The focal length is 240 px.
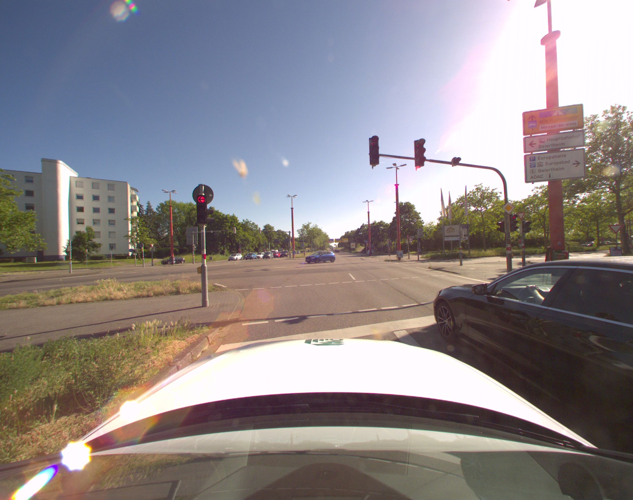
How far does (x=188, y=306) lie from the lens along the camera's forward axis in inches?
272

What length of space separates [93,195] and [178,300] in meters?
67.2

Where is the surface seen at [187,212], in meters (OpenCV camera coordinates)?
(-44.34, -11.92, 78.75)

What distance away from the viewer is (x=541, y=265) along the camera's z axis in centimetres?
247

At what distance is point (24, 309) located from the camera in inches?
292

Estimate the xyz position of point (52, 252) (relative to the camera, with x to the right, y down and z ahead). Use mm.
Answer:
(-53838, 695, 47563)

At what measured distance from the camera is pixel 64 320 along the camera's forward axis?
580 cm

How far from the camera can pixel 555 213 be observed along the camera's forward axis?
135ft

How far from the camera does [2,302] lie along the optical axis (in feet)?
26.1

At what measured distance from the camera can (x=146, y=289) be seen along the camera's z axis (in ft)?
30.5

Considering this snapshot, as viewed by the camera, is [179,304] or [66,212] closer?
[179,304]

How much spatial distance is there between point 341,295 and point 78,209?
2948 inches

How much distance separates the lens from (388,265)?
2170 centimetres

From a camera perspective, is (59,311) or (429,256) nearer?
(59,311)

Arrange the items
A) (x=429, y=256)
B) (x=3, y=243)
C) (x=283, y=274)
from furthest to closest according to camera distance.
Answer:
(x=3, y=243)
(x=429, y=256)
(x=283, y=274)

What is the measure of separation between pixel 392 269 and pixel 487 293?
48.6 feet

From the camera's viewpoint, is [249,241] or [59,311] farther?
[249,241]

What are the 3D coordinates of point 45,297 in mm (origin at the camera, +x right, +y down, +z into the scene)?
(-9505, 1653, 8170)

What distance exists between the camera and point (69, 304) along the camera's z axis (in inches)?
311

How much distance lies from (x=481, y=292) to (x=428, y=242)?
69901 mm

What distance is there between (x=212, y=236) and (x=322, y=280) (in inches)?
2295

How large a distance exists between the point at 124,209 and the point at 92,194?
20.6 feet

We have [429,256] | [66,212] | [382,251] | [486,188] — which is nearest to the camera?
[429,256]
